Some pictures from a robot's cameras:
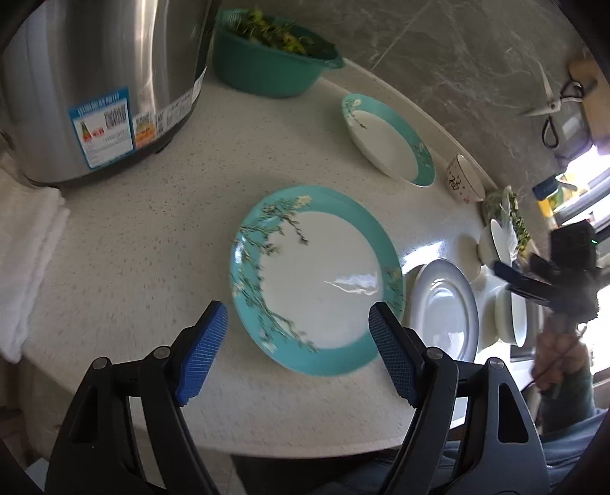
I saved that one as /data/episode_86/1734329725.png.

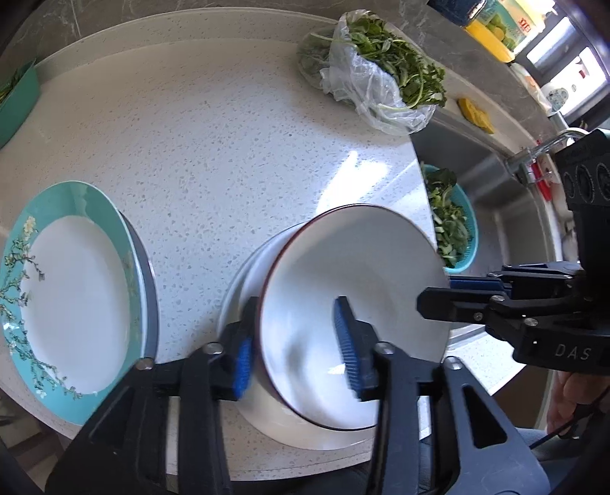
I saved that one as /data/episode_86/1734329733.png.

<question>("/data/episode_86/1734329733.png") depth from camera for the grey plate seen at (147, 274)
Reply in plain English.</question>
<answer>Looks like 14.8 cm.</answer>
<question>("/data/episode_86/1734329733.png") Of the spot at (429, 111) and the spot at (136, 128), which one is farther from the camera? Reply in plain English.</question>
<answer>I'd go with the spot at (429, 111).</answer>
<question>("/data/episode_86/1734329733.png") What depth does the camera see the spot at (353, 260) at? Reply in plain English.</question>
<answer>Approximately 12.9 cm.</answer>
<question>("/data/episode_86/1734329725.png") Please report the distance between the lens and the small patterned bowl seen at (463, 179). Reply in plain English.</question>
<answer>Depth: 41.6 cm.</answer>
